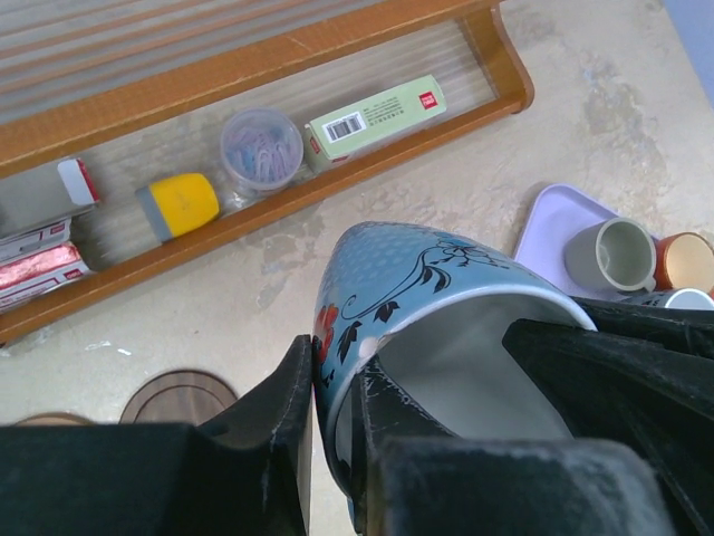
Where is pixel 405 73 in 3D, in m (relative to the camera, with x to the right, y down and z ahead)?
(0.041, -0.191, 0.416)

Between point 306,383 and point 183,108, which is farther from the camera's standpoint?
point 183,108

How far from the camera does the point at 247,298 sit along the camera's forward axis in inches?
13.97

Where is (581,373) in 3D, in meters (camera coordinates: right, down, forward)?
(0.060, 0.028, 0.117)

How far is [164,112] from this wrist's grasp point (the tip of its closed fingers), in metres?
0.141

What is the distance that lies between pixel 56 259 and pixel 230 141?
14.1 cm

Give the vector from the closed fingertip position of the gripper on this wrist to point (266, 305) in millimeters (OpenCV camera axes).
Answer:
(-71, 3, 210)

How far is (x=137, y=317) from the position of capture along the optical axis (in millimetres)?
333

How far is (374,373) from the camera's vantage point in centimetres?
10.5

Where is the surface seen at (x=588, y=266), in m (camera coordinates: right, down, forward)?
(0.206, -0.005, 0.393)

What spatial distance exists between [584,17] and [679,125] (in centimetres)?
16.7

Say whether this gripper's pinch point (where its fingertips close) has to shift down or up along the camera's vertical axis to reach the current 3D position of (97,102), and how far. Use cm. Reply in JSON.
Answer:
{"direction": "up", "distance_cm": 10.2}

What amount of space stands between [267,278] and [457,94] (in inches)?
10.21

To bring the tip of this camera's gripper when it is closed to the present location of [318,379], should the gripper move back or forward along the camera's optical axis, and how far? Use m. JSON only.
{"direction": "back", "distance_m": 0.034}

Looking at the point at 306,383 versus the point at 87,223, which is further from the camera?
the point at 87,223

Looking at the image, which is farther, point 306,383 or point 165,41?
point 165,41

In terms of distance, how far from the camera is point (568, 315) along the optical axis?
11.7 centimetres

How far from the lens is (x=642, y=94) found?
48.9cm

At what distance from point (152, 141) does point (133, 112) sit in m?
0.170

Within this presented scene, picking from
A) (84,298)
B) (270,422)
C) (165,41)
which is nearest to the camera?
(270,422)

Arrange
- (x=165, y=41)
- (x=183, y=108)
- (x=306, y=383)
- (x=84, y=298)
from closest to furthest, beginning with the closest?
1. (x=306, y=383)
2. (x=183, y=108)
3. (x=84, y=298)
4. (x=165, y=41)

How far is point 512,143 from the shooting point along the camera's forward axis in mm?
438

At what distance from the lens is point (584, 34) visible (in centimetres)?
47.9

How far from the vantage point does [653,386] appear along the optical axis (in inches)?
3.75

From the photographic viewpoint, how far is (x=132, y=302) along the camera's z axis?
33.3 cm

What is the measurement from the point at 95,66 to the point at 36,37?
0.045 meters

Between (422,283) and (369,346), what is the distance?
0.069 ft
